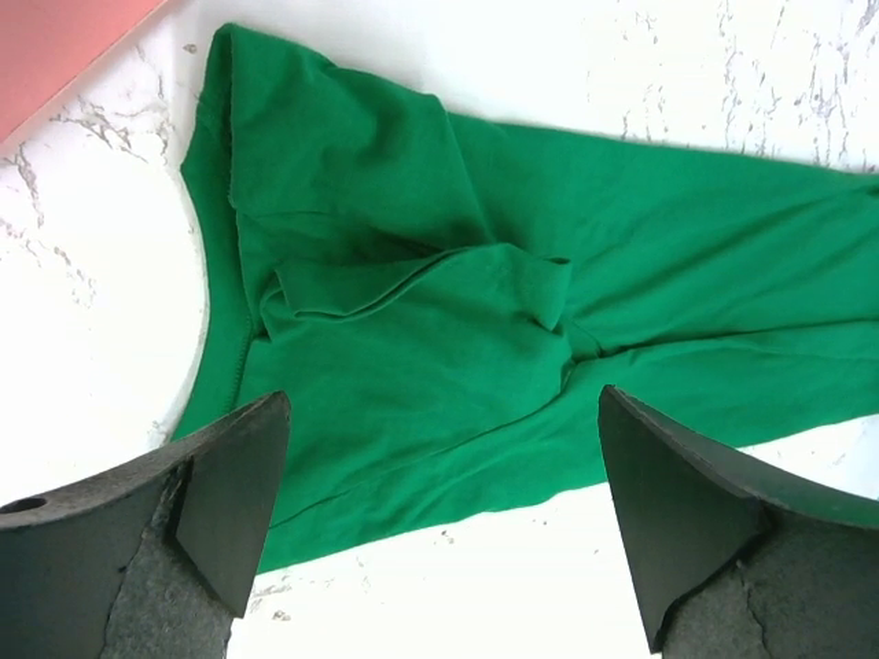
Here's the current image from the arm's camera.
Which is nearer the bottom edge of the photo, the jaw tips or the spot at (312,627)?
the spot at (312,627)

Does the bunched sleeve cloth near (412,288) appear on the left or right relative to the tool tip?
left

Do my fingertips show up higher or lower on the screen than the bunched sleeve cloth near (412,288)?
lower

